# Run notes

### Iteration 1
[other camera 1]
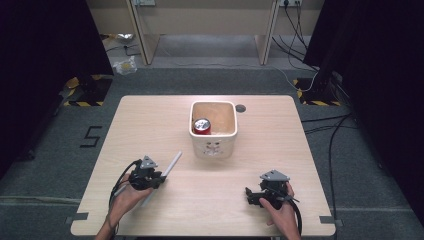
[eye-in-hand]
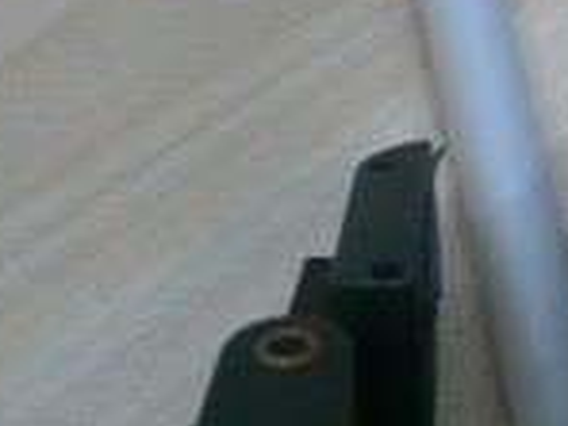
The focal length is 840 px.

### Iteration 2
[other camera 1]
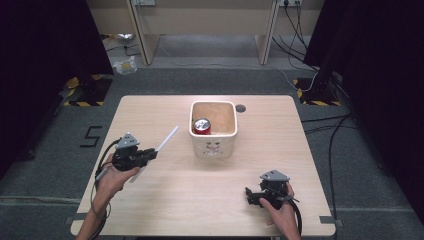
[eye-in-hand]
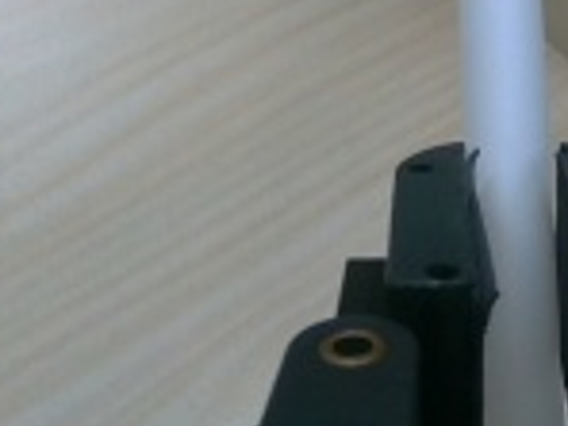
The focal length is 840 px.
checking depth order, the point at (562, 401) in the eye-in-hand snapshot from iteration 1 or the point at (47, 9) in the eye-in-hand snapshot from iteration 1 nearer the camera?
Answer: The point at (562, 401) in the eye-in-hand snapshot from iteration 1.
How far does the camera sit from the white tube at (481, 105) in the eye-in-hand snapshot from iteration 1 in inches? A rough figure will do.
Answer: Approx. 4 inches.
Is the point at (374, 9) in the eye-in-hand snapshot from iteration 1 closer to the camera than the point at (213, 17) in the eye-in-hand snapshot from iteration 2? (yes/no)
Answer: Yes.
